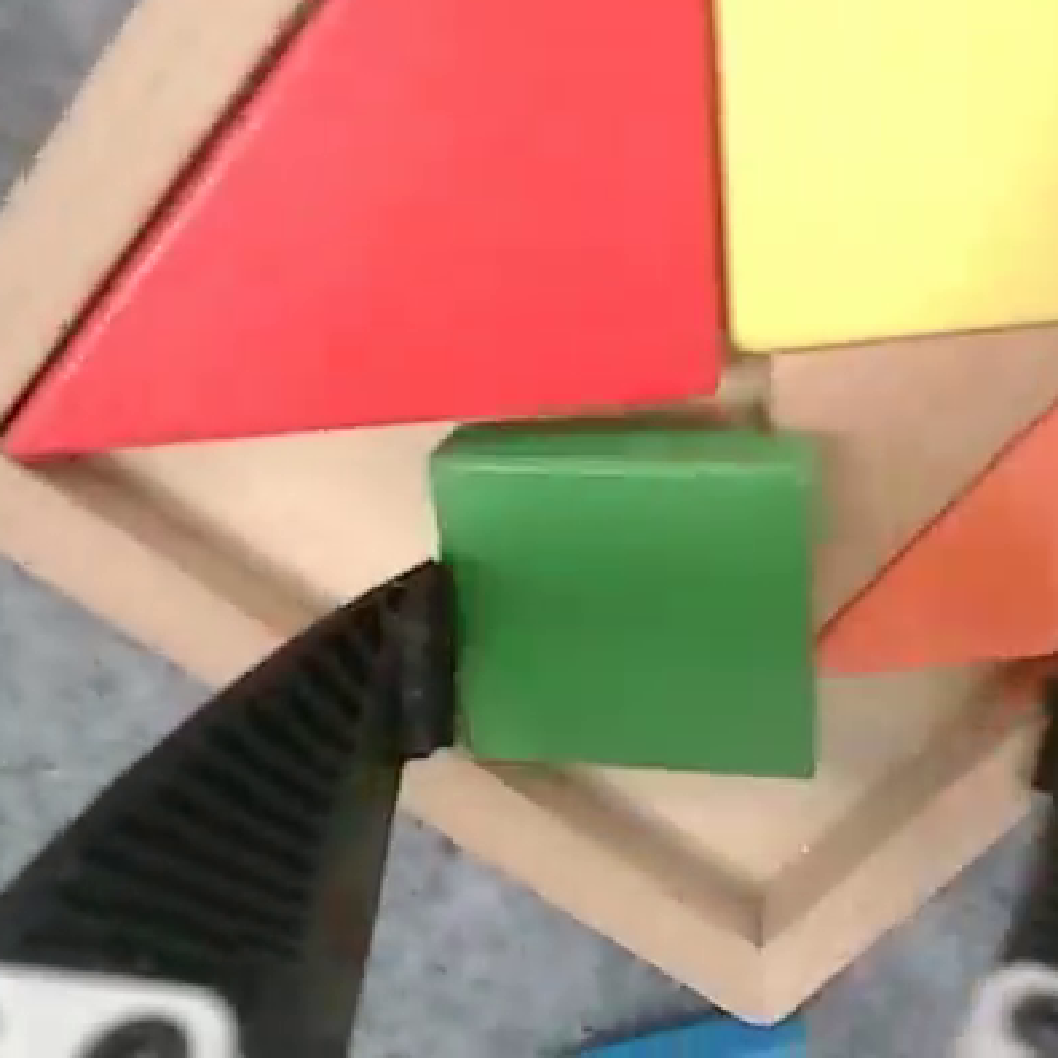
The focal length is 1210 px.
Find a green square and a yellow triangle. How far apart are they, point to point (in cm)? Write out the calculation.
Green square: pixel (625, 601), depth ≈ 13.0 cm
Yellow triangle: pixel (995, 70), depth ≈ 11.3 cm
Offset across the image ≈ 6.2 cm
Depth offset = 13.0 − 11.3 = 1.7 cm
Total distance = √(offset across the image² + depth offset²) = √(6.2² + 1.7²) = 6.4 cm
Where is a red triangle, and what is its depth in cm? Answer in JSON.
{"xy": [462, 175], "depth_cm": 11.9}
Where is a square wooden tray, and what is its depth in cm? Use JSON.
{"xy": [87, 215], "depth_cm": 12.3}
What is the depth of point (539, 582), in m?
0.131
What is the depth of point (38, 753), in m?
0.152
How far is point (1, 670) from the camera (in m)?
0.148
